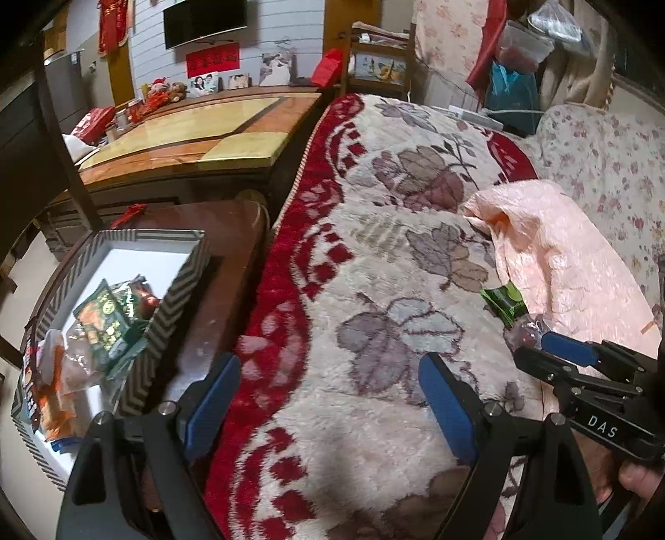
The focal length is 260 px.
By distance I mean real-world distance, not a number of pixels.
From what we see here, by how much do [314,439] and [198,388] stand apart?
0.434 ft

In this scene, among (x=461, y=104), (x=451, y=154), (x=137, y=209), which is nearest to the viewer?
(x=137, y=209)

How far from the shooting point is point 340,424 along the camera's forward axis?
0.18 m

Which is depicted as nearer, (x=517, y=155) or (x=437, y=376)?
(x=437, y=376)

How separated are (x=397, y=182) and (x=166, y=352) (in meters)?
0.42

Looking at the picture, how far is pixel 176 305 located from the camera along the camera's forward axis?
8.46 inches

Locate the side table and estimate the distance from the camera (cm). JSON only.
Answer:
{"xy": [233, 266], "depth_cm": 27.4}

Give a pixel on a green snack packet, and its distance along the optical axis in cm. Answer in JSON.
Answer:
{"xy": [505, 303], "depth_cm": 25.2}

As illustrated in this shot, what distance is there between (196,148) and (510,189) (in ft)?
2.21

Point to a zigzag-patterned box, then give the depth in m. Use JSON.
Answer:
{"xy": [179, 287], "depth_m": 0.218}

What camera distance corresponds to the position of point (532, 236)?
264 mm

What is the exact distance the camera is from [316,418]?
188 mm

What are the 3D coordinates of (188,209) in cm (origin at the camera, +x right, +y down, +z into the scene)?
(-22.0, -12.1, 34.4)

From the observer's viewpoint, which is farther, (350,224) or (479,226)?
(479,226)

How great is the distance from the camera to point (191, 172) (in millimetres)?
467

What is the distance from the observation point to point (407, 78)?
0.97 metres

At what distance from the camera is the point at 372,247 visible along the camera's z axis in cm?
31.1

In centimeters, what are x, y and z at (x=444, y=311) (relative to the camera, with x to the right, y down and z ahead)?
(12.6, 2.7, 25.9)

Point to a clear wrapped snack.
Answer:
(524, 335)

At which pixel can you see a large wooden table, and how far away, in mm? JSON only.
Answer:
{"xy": [200, 133], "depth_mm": 570}

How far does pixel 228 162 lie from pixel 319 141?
0.19 m

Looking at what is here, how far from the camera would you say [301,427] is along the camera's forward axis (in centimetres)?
18.4
